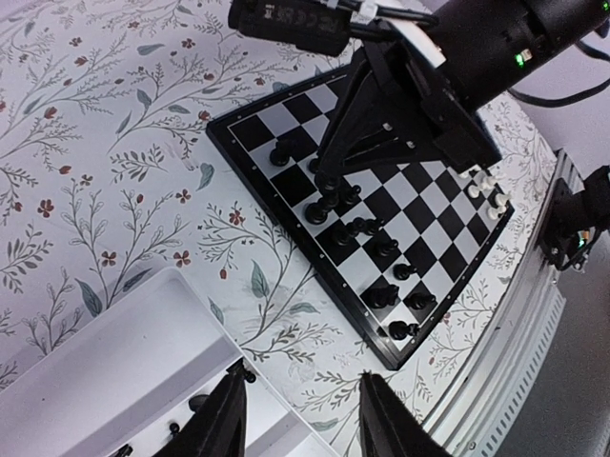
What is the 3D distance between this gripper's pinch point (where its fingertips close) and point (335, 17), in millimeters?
139

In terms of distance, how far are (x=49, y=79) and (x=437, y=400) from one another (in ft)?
1.739

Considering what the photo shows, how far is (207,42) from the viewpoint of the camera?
327mm

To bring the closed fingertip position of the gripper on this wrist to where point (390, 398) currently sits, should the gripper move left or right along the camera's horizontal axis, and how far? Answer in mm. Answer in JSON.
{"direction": "right", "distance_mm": 23}

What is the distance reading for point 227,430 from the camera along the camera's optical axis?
0.074m

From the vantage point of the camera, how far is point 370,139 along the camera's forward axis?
0.201m

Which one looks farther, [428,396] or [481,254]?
[481,254]

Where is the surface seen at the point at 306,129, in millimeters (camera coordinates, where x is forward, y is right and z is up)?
(306, 4, 91)

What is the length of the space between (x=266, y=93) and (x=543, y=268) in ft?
1.479

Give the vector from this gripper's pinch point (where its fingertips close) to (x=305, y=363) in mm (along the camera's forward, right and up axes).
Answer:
(159, 2, -64)

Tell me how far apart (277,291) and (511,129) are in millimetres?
489

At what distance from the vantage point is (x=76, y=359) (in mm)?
195

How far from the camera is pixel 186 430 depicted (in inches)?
2.40

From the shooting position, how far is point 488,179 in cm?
36.0

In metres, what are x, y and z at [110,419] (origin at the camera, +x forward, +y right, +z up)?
(0.188, -0.148, -0.150)

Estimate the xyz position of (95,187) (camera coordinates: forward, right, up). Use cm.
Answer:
(24.3, -18.0, 3.2)

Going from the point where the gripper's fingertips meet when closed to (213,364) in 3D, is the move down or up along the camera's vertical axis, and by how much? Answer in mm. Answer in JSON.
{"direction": "down", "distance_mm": 57}

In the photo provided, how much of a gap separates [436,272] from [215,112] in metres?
0.270

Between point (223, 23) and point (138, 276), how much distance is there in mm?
314

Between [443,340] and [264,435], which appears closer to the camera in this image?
[264,435]

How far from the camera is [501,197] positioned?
363mm

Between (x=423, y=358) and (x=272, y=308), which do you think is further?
(x=423, y=358)

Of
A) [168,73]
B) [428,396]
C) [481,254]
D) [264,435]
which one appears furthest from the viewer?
[481,254]

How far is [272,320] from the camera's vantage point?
0.257 metres

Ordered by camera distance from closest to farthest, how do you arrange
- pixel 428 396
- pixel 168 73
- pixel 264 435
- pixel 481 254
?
pixel 264 435 < pixel 428 396 < pixel 168 73 < pixel 481 254

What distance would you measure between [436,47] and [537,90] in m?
0.601

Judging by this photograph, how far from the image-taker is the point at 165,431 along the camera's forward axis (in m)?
0.199
